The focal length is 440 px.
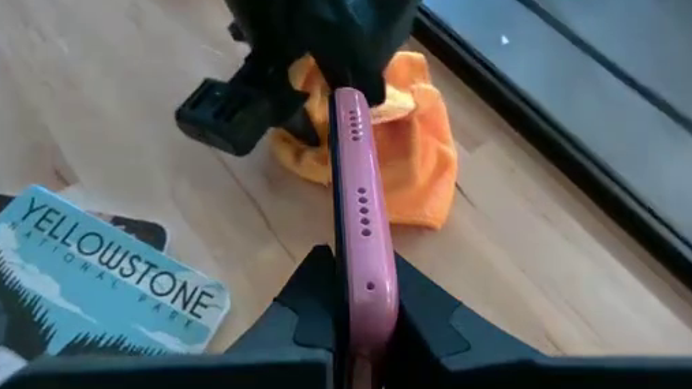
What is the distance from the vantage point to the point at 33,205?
0.265m

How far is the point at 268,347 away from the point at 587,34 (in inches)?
86.68

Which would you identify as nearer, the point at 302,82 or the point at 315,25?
the point at 315,25

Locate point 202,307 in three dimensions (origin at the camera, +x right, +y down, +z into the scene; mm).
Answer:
(-84, 66, 252)

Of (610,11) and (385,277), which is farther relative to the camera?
(610,11)

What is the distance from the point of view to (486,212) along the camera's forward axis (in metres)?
0.346

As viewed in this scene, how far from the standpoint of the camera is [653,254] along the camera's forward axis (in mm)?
357

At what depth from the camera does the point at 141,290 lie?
0.829 feet

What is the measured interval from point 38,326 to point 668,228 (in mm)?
447

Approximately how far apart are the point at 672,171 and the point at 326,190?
169.8 cm

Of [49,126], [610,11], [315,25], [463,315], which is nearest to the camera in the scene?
[463,315]

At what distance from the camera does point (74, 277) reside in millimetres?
249

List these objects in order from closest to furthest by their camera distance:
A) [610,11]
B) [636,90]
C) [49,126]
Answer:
[49,126] → [636,90] → [610,11]

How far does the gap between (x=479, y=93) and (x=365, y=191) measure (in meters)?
0.351

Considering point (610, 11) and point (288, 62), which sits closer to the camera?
point (288, 62)

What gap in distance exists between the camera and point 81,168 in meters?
0.298

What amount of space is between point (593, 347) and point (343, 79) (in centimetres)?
24.7

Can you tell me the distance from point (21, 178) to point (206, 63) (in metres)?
0.165

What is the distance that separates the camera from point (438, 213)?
0.318m

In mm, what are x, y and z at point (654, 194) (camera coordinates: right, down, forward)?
(1020, 0, 1506)

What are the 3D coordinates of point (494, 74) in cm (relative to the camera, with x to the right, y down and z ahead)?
(13.4, -10.9, 40.4)

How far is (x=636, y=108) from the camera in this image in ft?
5.604

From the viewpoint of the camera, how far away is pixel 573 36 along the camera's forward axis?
73.26 inches
